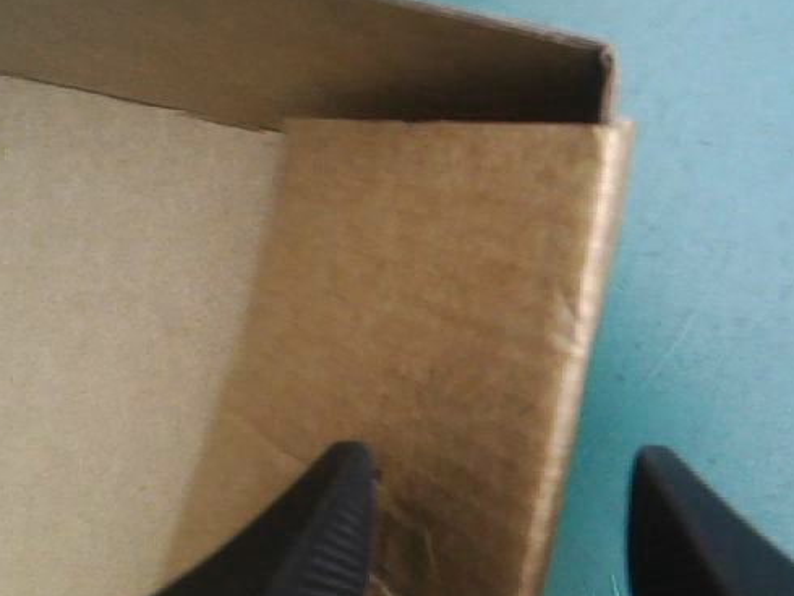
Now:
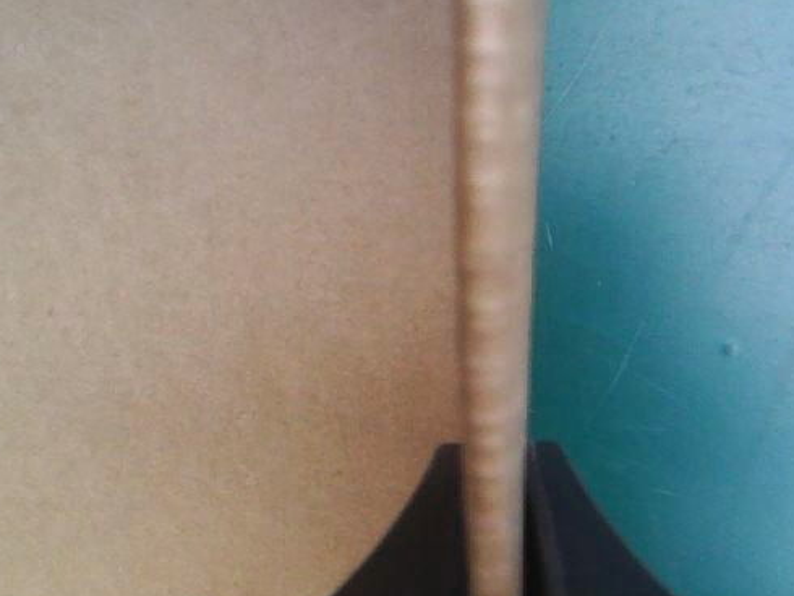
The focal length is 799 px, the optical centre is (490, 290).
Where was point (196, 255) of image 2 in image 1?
out of view
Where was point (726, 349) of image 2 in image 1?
out of view
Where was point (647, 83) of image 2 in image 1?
[764, 386]
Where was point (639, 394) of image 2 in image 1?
out of view
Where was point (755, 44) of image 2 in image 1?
out of view
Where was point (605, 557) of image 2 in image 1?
on the gripper
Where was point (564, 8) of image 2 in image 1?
[647, 263]
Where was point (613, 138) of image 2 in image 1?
[713, 459]
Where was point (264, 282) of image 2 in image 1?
out of view
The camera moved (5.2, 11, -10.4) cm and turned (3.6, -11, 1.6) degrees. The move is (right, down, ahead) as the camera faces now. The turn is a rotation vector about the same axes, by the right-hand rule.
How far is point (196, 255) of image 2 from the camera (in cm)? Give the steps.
Same point in image 1: out of view, so can't triangulate
Estimated depth ≈ 16.7 cm
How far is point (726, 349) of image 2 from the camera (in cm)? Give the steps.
Same point in image 1: out of view, so can't triangulate
Estimated depth ≈ 27.7 cm
